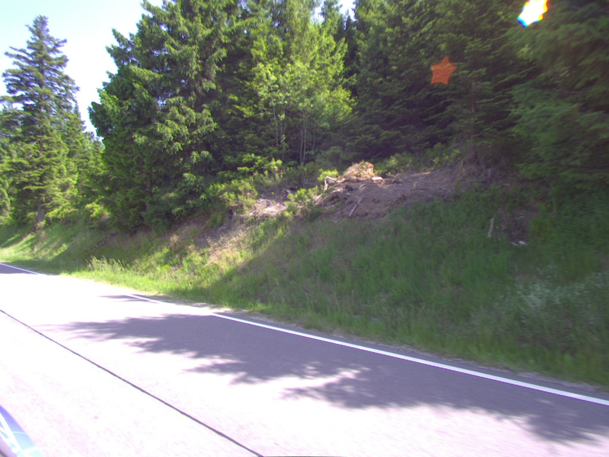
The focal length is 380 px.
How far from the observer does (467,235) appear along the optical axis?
8214mm

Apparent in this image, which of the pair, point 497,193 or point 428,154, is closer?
point 497,193

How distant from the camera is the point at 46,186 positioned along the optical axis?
36.5m

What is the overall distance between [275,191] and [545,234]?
962 centimetres

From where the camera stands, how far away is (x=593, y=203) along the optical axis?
22.8 ft

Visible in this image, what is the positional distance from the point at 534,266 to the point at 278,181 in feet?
33.3

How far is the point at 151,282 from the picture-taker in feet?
39.9

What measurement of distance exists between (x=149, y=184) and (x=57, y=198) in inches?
1138

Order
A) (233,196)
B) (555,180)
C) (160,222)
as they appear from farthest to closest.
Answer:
(160,222)
(233,196)
(555,180)

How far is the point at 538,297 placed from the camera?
6.16m

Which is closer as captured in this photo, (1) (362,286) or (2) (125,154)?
(1) (362,286)

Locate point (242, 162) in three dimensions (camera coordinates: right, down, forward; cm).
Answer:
(-265, -274, 1615)

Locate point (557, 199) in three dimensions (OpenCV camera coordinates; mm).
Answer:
(5350, -602, 8083)

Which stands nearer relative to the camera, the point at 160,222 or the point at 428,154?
the point at 428,154

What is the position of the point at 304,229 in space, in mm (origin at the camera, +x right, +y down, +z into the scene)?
(-2, 31, 11072)

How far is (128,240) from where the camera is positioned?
18.9 meters

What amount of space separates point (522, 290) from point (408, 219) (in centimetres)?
334

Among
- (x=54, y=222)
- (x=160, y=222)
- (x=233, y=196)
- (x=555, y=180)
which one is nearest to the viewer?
(x=555, y=180)

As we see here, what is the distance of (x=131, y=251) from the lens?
17.5m

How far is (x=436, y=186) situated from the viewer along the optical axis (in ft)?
33.5

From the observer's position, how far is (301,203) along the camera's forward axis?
42.1ft

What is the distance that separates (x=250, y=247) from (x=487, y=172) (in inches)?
286

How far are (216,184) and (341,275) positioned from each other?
348 inches
